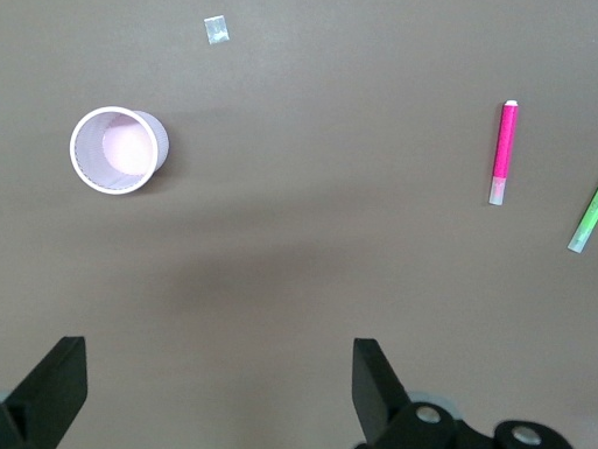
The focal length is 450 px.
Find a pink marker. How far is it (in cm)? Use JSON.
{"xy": [504, 152], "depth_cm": 56.5}
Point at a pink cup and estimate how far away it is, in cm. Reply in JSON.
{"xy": [115, 152], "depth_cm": 55.3}
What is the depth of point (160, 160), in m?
0.519
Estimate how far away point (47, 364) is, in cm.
13.0
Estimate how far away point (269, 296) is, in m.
0.596
